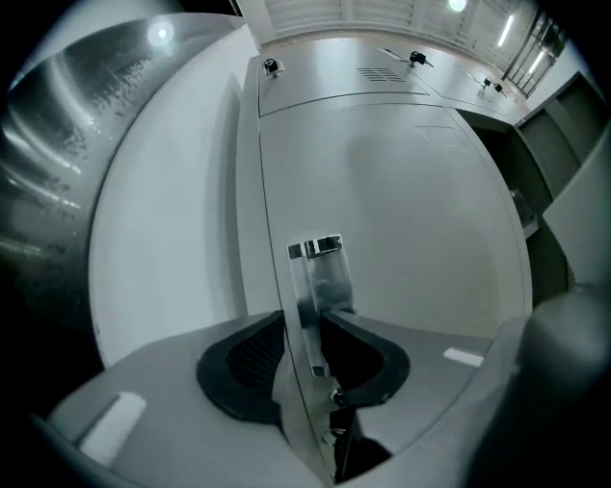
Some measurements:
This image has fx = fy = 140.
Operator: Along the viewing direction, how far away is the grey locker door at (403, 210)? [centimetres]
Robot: Roughly 10.2 cm.
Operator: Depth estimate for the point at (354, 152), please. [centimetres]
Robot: Looks like 11.5 cm.
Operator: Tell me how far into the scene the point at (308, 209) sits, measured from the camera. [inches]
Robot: About 4.4 in.
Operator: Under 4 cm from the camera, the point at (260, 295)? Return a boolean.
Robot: False
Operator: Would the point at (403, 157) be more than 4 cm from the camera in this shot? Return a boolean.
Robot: True
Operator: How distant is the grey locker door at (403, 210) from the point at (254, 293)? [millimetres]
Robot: About 136 mm apart.
